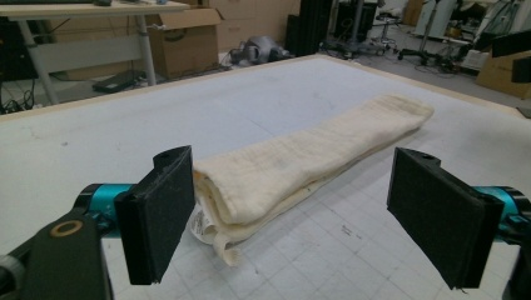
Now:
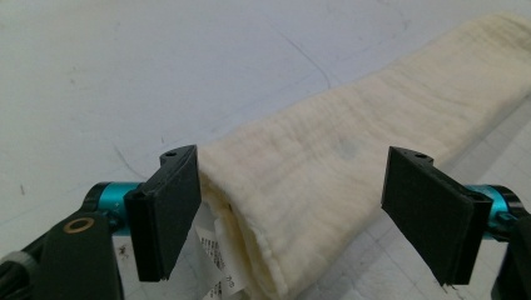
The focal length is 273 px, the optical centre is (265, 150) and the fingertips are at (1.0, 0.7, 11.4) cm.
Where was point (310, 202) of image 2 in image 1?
[256, 187]
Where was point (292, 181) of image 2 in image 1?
[246, 178]
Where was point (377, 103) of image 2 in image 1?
[301, 141]
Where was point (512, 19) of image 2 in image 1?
[392, 95]
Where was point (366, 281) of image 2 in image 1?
[296, 232]
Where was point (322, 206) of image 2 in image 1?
[264, 189]
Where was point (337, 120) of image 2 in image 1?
[276, 151]
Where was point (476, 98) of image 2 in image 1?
[362, 132]
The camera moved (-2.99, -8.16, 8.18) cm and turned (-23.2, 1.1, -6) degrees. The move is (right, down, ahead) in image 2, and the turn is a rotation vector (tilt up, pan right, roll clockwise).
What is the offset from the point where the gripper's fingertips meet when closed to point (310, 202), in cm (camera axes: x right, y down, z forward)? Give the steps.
In image 1: (256, 187)
Lens distortion: small
With the camera's turn undone = (256, 187) rotated by (23.2, -1.1, 6) degrees = (252, 73)
Shift in y = 73 - 202 = -129 px
Pixels from centre = 73 - 150 = -77 px
Depth = (focal length * move down - pixels from centre * move ahead) / shift = (273 * (-8.16) - (-77) * 8.18) / (-129) = (-2227.68 - (-629.86)) / (-129) = -1597.82 / (-129) = 12.4 cm
Right of the camera = (x - centre x) * depth / focal length = (310 - 265) * 12.4 / 273 = 2.0 cm
Down from the camera = (y - centre y) * depth / focal length = (202 - 150) * 12.4 / 273 = 2.4 cm
From the fingertips = (right, down, depth) - fingertips = (2.0, 2.4, 12.4) - (1.0, 0.7, 11.4) = (1.0, 1.7, 1.0) cm
Between the fingers? no
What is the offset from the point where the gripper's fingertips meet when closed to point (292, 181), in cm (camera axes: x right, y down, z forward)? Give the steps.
In image 1: (246, 178)
Lens distortion: small
With the camera's turn undone = (246, 178) rotated by (23.2, -1.1, 6) degrees = (243, 62)
Shift in y = 62 - 181 = -119 px
Pixels from centre = 62 - 150 = -88 px
Depth = (focal length * move down - pixels from centre * move ahead) / shift = (273 * (-8.16) - (-88) * 8.18) / (-119) = (-2227.68 - (-719.84)) / (-119) = -1507.84 / (-119) = 12.7 cm
Right of the camera = (x - centre x) * depth / focal length = (292 - 265) * 12.7 / 273 = 1.3 cm
Down from the camera = (y - centre y) * depth / focal length = (181 - 150) * 12.7 / 273 = 1.4 cm
From the fingertips = (right, down, depth) - fingertips = (1.3, 1.4, 12.7) - (1.0, 0.7, 11.4) = (0.3, 0.7, 1.3) cm
Between the fingers? maybe
